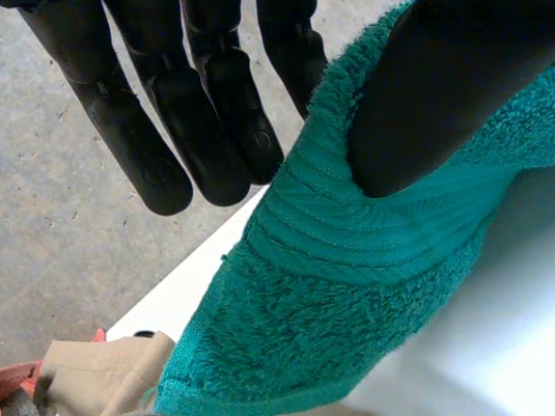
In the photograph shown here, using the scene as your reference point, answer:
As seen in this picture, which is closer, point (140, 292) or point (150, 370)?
point (150, 370)

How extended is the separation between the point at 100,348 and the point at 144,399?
0.122 metres

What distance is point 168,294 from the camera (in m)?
0.553

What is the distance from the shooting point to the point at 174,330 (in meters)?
0.464

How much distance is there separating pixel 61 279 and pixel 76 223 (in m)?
0.081

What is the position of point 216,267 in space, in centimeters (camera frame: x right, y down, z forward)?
(-7.9, 7.7, 52.7)

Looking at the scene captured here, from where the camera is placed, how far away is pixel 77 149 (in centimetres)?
54.4

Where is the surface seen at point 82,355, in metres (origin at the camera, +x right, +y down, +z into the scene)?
(-0.181, 0.137, 0.373)

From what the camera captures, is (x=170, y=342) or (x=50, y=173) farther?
(x=50, y=173)

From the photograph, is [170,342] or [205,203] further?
[205,203]

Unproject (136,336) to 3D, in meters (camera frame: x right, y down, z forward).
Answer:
(-0.121, 0.111, 0.346)

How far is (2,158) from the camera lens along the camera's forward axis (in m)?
0.509

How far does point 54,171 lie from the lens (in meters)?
0.536

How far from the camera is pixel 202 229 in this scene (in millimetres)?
622

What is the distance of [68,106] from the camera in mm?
533

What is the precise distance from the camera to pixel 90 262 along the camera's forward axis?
57.0cm

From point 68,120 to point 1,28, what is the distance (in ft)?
0.423

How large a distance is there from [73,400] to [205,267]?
0.788ft

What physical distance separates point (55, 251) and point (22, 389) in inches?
9.79

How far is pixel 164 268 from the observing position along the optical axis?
61.0 cm

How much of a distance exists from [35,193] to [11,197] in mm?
28
